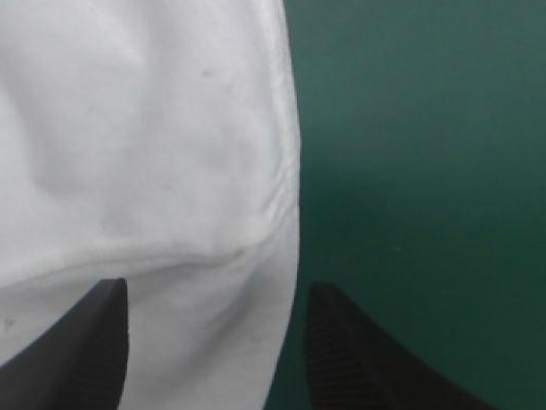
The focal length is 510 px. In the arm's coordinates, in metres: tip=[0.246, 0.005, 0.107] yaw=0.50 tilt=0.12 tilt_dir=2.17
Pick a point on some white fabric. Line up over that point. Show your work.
White fabric: pixel (89, 113)
Going straight down, the gripper lands at: (217, 265)
Gap right in the picture ≈ -0.037 m
Gap up in the picture ≈ 0.044 m
Picture right, in the arm's axes = (cos(yaw), sin(yaw)) = (cos(0.50), sin(0.50)) = (0.878, 0.479)
Picture up, in the arm's axes = (-sin(yaw), cos(yaw)) = (-0.479, 0.878)
Move = gap right * picture right + gap up * picture up = -0.037 * (0.878, 0.479) + 0.044 * (-0.479, 0.878) = (-0.054, 0.021) m
Goal = tip + move = (0.246, 0.005) + (-0.054, 0.021) = (0.192, 0.026) m
Length of the move = sqrt((-0.054)^2 + 0.021^2) = 0.058 m
Already lined up (within 0.02 m)? 0.058 >= 0.02, so no
